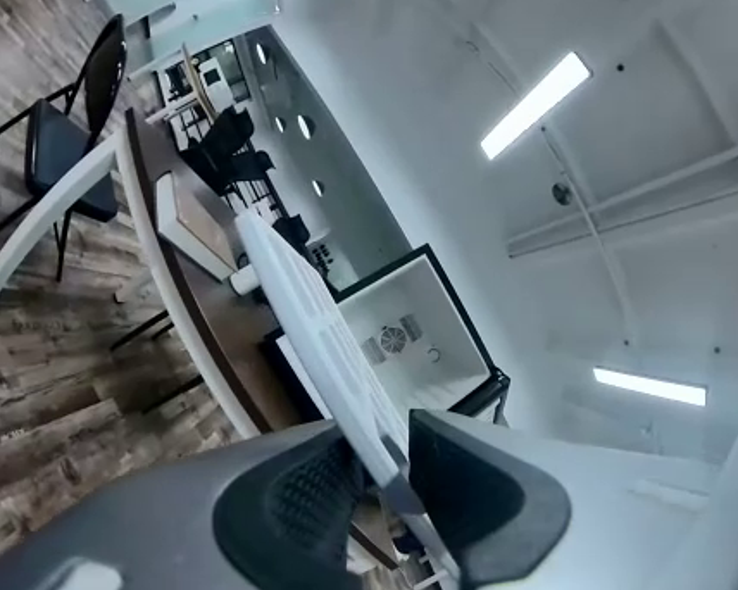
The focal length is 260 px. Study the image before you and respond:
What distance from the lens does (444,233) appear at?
10.135 ft

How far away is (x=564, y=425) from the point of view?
10.757ft

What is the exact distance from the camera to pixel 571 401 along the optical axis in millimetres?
3135

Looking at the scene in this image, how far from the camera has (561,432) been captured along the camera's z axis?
3315 mm

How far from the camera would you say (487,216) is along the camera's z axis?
303.2 centimetres

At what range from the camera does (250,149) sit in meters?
2.994

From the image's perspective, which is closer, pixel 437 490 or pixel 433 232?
pixel 437 490

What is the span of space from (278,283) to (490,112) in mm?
2927

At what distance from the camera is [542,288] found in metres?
2.837

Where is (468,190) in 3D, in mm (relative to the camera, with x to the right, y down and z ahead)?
(1229, -1310, 2977)

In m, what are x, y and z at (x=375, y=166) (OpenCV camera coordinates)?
(0.061, -1.569, 2.974)

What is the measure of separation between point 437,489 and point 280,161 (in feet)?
15.888

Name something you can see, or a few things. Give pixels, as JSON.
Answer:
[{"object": "shelf", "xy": [323, 340]}]

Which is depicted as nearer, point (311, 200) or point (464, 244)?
point (464, 244)

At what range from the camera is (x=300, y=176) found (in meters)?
4.084

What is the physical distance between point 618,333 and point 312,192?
462.7 cm

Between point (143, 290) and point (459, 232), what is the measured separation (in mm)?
3227

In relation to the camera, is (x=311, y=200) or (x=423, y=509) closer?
(x=423, y=509)
